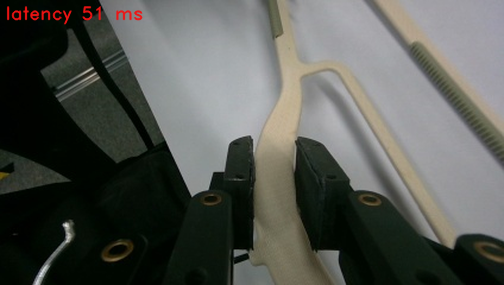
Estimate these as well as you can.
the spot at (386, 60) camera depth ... 150 mm
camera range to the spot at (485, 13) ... 151 mm
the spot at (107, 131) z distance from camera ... 1022 mm
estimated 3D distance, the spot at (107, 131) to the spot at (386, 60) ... 1089 mm
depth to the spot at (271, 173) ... 95 mm
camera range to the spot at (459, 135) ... 125 mm
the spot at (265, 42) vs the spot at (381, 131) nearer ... the spot at (381, 131)
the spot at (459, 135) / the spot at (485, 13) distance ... 85 mm
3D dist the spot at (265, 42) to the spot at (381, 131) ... 92 mm
